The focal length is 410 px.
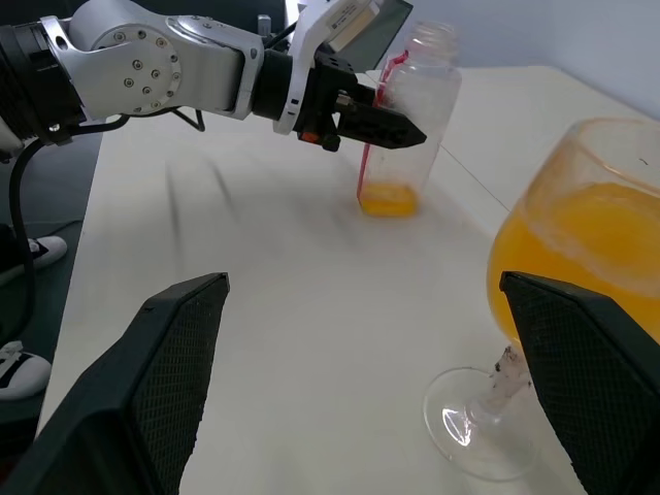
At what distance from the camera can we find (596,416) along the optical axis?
68 millimetres

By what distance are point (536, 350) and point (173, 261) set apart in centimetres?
27.8

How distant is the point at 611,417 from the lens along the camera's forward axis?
0.07m

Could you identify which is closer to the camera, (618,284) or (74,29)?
(618,284)

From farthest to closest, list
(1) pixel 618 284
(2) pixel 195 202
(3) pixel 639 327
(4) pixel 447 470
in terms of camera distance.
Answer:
(2) pixel 195 202 > (4) pixel 447 470 > (1) pixel 618 284 > (3) pixel 639 327

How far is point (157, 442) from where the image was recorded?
0.06 m

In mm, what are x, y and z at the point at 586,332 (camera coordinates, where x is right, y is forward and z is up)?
(46, 72, -15)

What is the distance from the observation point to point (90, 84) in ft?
0.77

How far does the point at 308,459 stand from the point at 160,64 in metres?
0.24

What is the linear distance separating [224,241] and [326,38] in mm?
171

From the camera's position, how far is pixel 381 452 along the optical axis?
22.0 centimetres

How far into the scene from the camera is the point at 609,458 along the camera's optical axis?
65 millimetres

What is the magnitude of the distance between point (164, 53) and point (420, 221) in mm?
244

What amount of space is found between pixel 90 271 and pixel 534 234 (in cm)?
29.4

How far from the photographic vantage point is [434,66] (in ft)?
0.95

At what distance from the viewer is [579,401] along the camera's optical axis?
73 millimetres

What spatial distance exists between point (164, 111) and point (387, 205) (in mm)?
198

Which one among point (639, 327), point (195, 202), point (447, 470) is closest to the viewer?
point (639, 327)

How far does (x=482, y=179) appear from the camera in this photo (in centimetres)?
43.5

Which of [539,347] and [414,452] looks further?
[414,452]

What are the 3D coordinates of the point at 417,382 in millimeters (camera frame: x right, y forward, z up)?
(55, 252, -84)

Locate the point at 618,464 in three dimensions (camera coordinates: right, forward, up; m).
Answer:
(0.045, 0.063, -0.034)
